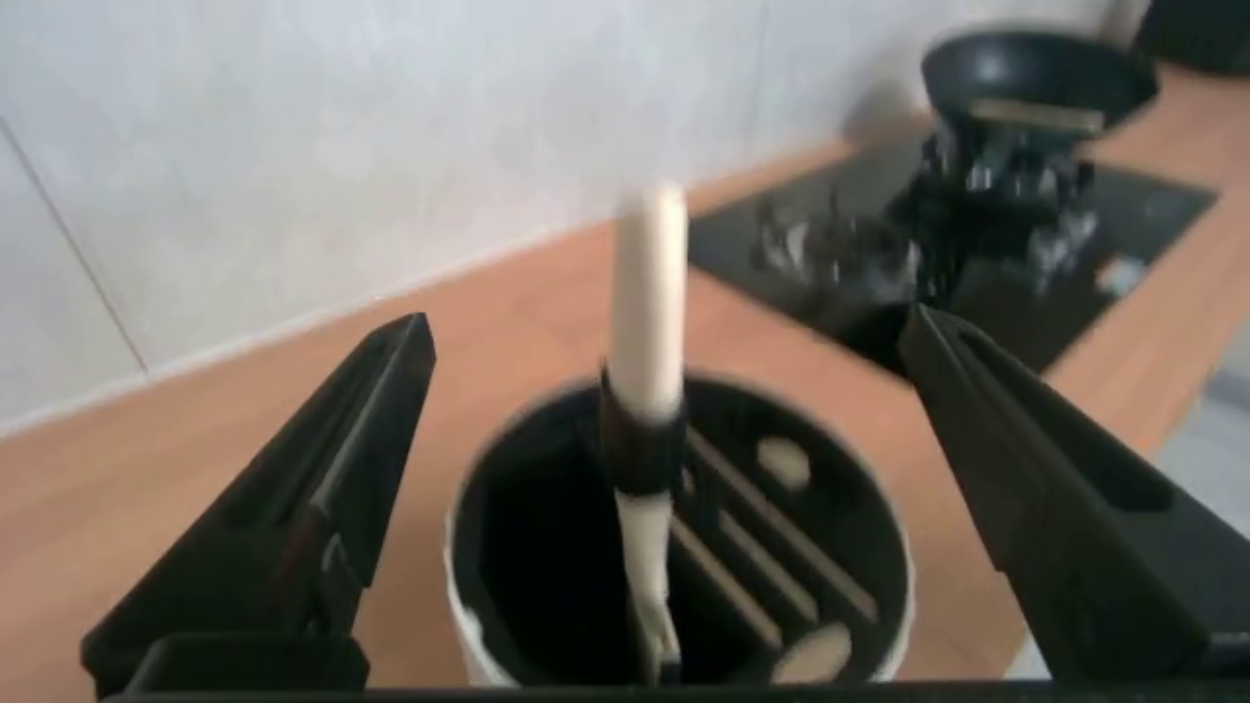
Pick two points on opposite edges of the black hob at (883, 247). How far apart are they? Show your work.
Real size ≈ 49.4 cm
Endpoints: (705, 215), (1127, 292)
Size in the image = √((1127 − 705)² + (292 − 215)²) = 429 px
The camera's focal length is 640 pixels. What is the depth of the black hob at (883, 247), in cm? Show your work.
Distance = focal length × real size ÷ size in the image = 640 × 49.4 ÷ 429 = 73.7 cm
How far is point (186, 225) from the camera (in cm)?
53.0
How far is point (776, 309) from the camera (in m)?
0.67
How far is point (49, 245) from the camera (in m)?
0.48
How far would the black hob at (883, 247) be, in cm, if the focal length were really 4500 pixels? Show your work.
Distance = focal length × real size ÷ size in the image = 4500 × 49.4 ÷ 429 = 518.2 cm
